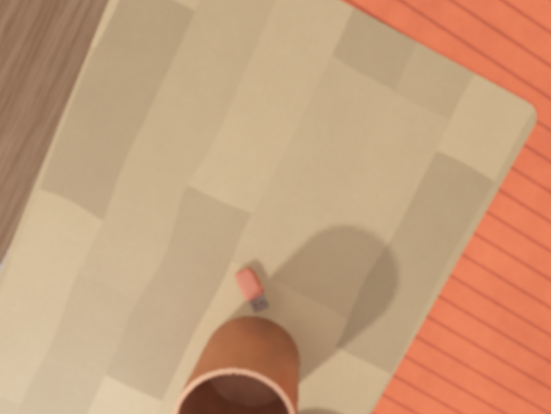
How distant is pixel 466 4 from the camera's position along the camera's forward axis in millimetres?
398

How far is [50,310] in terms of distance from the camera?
1.454 ft

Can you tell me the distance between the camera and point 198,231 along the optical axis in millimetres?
428

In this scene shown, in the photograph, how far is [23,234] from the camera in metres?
0.437

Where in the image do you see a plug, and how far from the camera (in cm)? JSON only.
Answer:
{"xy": [251, 289], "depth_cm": 42.0}

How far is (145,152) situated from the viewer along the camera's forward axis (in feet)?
1.390

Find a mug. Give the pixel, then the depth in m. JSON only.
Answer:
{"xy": [236, 407], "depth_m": 0.432}
